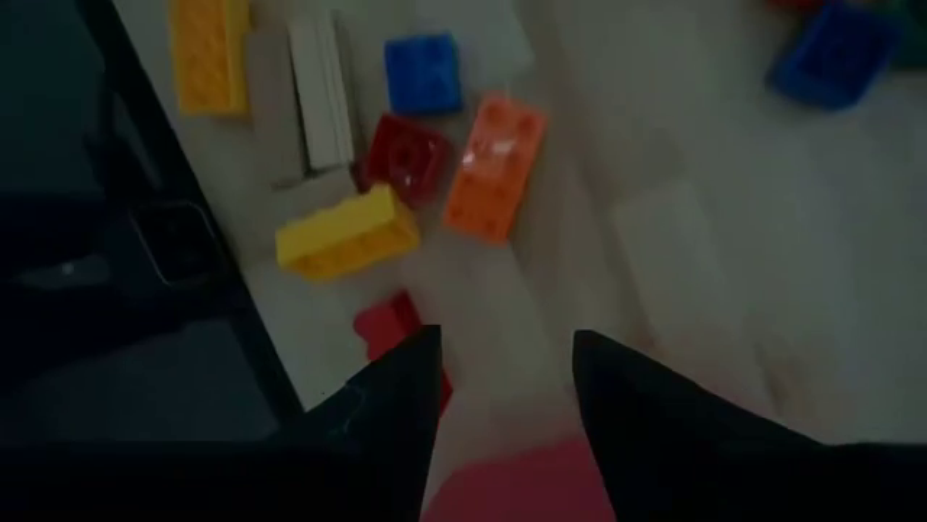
What lateral direction should the gripper take to retreat from the red block at pixel (391,322)?
Options: left | right
right

In the image, should the red block at pixel (391,322) move up or down to reach the orange block at pixel (496,166)?
Options: down | up
up

